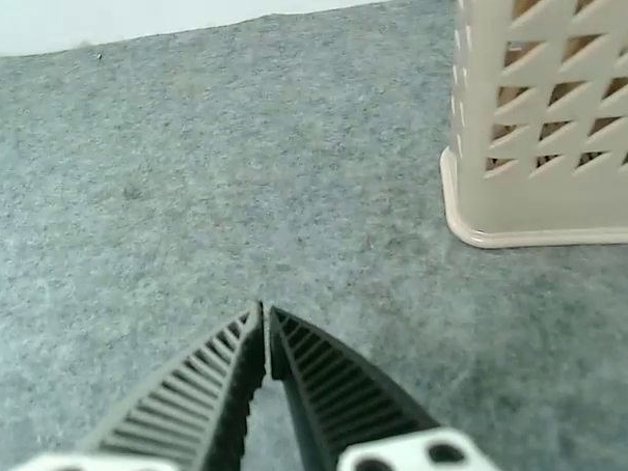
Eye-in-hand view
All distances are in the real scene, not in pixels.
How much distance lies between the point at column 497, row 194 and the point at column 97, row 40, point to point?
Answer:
Just about 392 mm.
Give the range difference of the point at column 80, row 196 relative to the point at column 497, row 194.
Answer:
The point at column 80, row 196 is farther by 84 mm.
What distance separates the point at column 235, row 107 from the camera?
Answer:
Maybe 309 mm.
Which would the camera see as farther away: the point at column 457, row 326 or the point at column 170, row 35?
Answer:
That's the point at column 170, row 35.
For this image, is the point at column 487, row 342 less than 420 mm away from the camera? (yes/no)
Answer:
yes
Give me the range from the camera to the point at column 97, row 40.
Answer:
Around 428 mm.
